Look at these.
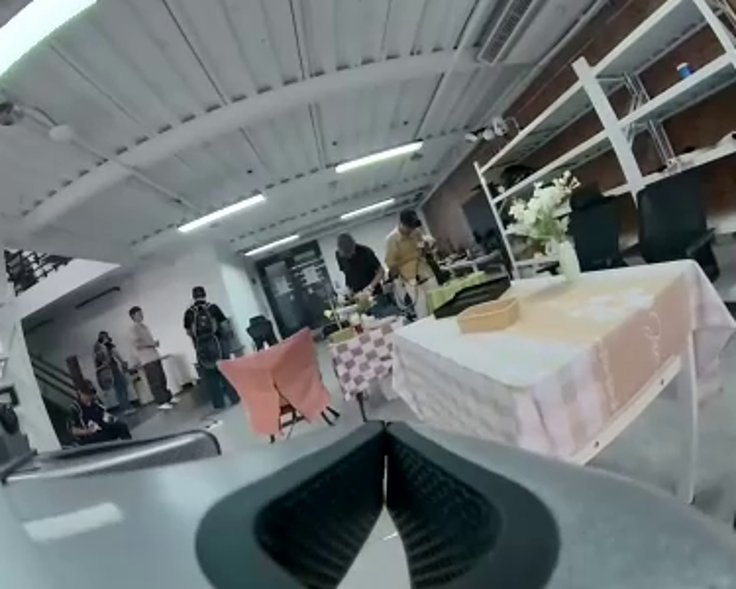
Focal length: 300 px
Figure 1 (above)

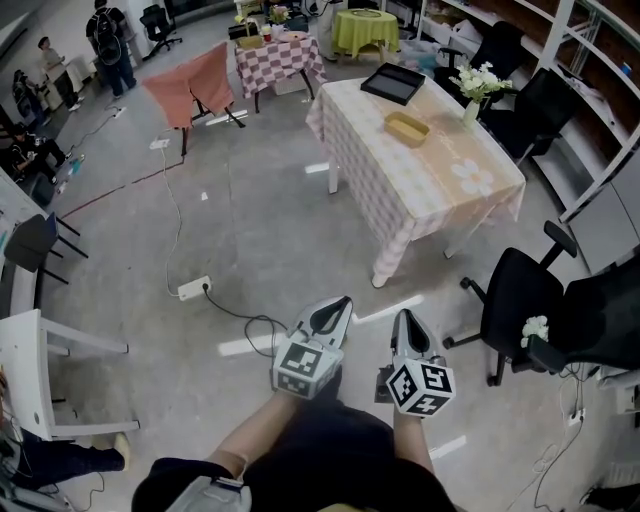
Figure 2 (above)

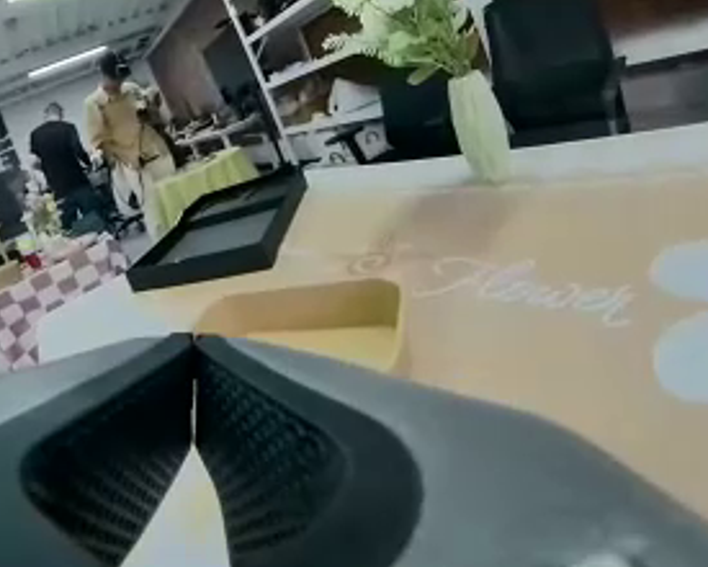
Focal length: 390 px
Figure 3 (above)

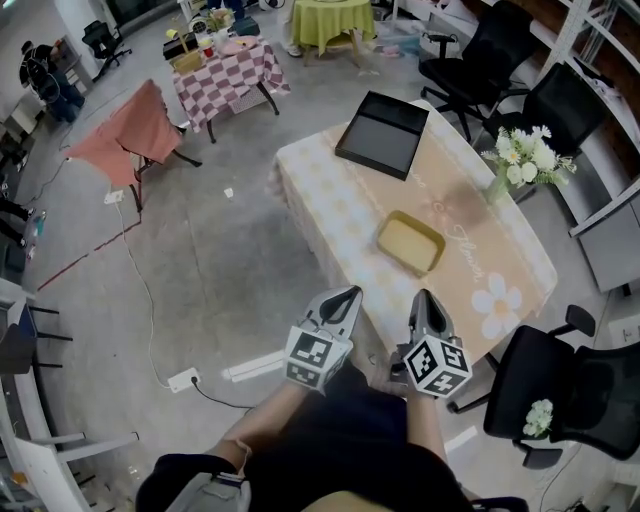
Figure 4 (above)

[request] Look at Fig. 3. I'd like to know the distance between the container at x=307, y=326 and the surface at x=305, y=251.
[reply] 0.16 m
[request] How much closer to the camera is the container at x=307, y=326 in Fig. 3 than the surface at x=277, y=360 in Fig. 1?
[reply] 1.43 m
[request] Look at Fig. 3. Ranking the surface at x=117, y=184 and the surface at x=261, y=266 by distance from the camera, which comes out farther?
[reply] the surface at x=117, y=184
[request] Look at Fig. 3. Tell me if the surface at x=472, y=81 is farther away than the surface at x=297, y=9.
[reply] no
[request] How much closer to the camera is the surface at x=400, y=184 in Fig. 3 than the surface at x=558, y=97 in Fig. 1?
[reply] 1.76 m
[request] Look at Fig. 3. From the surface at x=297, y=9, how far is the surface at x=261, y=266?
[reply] 2.38 m
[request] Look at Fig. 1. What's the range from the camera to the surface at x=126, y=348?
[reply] 4.75 m
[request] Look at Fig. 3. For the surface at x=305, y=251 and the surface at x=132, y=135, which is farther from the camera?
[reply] the surface at x=132, y=135
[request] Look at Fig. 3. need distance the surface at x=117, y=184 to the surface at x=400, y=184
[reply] 2.36 m
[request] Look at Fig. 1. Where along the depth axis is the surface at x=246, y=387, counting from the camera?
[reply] 1.82 m
